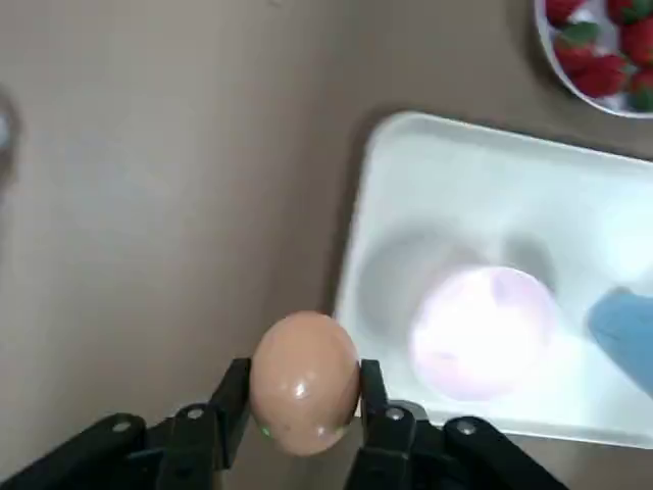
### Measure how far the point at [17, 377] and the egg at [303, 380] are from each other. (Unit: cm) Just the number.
33.9

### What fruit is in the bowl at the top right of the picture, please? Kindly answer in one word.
Strawberries

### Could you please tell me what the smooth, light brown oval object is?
It is an egg.

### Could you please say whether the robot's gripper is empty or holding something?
The gripper is holding something between its fingers.

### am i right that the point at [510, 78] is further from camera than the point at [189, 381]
no

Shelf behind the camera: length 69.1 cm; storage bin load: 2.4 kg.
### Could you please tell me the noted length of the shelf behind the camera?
69.1 cm

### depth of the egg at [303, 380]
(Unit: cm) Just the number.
13.5

